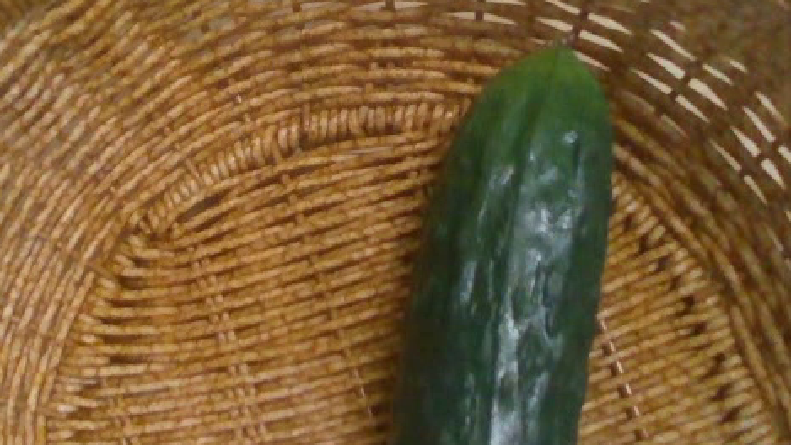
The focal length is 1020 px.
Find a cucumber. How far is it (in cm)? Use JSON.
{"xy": [500, 319], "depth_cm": 21.0}
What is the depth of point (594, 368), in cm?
23.6
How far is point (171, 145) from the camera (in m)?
0.251
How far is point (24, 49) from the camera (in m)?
0.223
